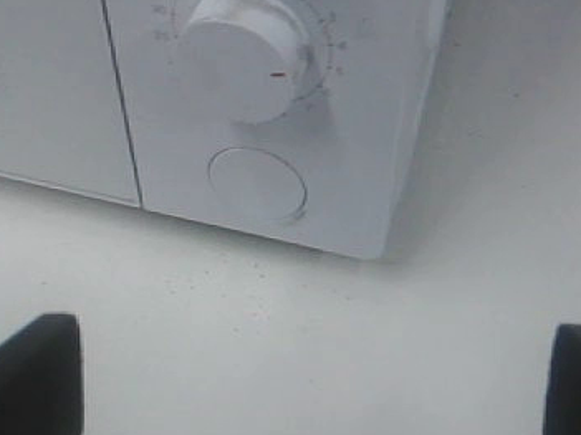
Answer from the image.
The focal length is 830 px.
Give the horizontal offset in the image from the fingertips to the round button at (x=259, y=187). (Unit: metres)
left by 0.019 m

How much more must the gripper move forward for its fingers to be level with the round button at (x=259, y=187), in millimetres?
160 mm

